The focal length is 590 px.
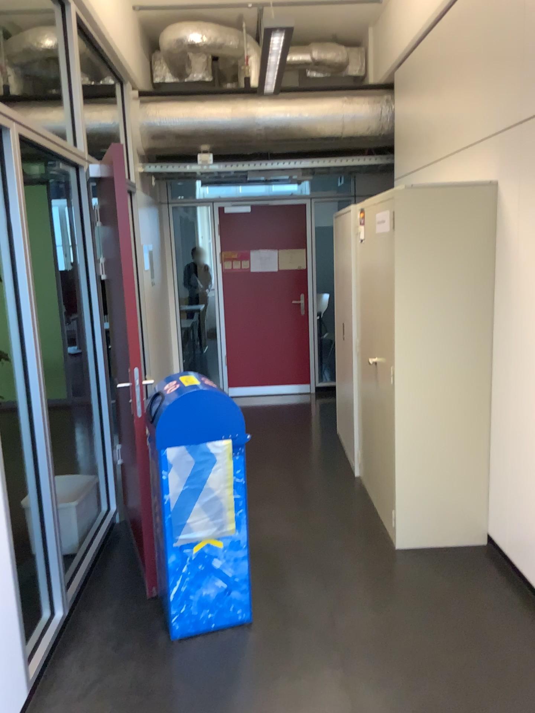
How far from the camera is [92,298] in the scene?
3377mm

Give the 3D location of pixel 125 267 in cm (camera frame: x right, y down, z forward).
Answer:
(-74, -42, 307)

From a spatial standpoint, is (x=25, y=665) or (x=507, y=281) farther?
(x=507, y=281)

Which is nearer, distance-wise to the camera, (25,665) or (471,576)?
(25,665)

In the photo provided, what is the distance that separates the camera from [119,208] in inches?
114

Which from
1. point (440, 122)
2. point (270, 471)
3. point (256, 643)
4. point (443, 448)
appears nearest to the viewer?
point (256, 643)

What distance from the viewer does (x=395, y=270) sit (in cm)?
292

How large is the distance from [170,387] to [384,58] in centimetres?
369

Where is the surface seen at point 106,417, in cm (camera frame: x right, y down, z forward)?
(-96, 41, 351)

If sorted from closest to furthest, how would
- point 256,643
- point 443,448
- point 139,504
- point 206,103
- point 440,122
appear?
point 256,643
point 139,504
point 443,448
point 440,122
point 206,103

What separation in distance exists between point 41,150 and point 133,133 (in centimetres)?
244

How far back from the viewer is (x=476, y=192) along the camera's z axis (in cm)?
291

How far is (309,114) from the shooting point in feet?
16.1

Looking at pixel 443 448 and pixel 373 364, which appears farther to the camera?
pixel 373 364

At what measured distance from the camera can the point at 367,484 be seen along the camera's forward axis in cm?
392

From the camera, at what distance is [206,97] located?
4.59 m

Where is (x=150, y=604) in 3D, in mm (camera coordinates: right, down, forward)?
(-542, 1196, 2744)

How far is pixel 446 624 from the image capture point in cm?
251

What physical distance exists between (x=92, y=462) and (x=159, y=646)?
4.27 feet

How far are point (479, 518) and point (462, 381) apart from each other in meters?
0.77

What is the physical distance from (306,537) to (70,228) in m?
2.20

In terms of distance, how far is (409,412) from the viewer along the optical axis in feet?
10.1

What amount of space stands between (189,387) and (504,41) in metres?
2.12
